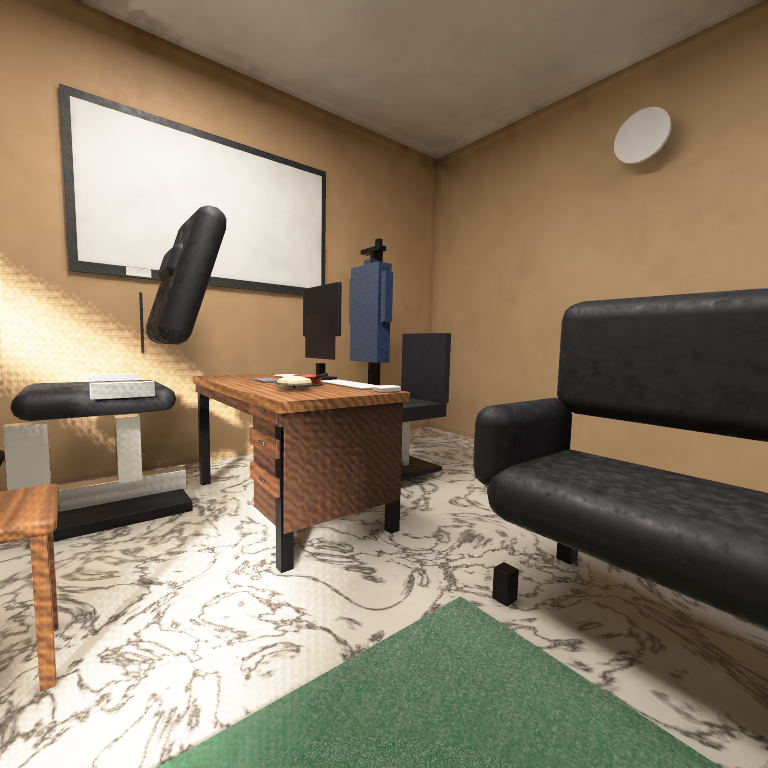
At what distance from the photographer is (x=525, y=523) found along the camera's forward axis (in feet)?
4.667

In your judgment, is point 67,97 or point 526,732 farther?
point 67,97

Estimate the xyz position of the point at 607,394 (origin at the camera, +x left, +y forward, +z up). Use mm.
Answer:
(-938, 1659, -44)

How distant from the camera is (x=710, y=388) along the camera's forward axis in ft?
4.564

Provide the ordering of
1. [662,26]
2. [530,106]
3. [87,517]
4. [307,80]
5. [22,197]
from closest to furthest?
[87,517] < [22,197] < [662,26] < [307,80] < [530,106]

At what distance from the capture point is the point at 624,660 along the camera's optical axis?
128.2 cm

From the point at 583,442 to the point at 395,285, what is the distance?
247.2 centimetres

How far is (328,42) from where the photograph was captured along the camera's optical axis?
2.873m

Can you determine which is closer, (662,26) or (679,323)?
(679,323)

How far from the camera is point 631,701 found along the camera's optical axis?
113.2 cm

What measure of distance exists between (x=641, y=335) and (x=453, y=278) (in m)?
3.140

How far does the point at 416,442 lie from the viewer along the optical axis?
13.534 ft

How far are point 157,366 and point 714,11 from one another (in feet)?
14.764

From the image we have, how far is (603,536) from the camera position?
120.1cm

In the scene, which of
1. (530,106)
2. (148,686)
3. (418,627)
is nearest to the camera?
(148,686)

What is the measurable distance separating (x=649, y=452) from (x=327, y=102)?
404.0 cm

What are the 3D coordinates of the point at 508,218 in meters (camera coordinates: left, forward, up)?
(-1.236, 3.926, 1.643)

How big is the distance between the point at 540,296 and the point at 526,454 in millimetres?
2508

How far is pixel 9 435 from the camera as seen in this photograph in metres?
2.004

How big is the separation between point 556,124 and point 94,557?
454.3 centimetres

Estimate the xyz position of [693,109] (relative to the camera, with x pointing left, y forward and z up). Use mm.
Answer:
(-2151, 2749, 1908)

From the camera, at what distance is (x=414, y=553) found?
1.915m

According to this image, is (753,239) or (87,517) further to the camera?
(753,239)
